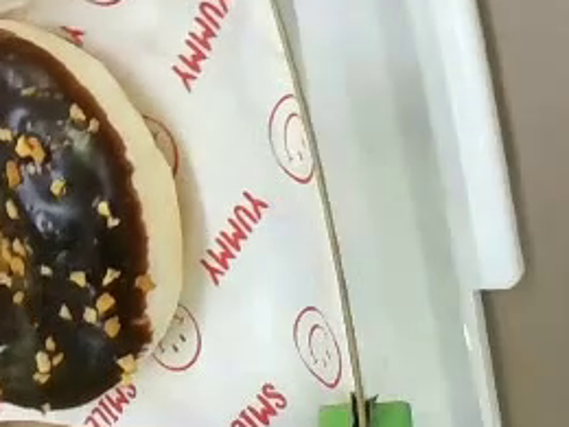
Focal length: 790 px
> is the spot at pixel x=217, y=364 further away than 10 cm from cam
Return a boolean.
true
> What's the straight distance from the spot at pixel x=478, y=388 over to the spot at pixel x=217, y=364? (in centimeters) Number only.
9.7
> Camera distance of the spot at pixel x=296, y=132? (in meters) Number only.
0.154
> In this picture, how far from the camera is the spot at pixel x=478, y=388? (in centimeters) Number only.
23.5
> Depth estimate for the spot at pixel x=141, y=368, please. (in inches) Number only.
7.2
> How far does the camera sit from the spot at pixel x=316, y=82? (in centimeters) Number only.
24.8
